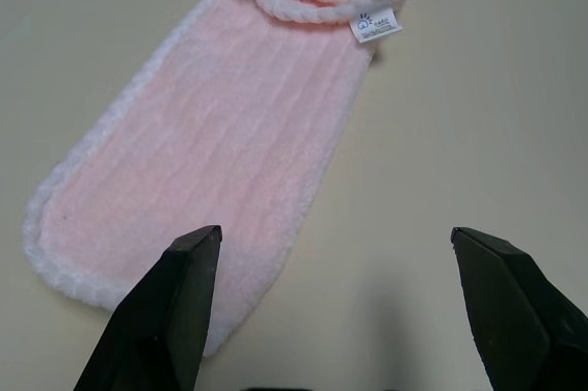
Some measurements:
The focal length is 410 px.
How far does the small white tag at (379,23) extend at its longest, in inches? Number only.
1.0
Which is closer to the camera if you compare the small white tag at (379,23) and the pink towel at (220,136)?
pink towel
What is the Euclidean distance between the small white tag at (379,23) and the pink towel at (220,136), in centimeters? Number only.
12.2
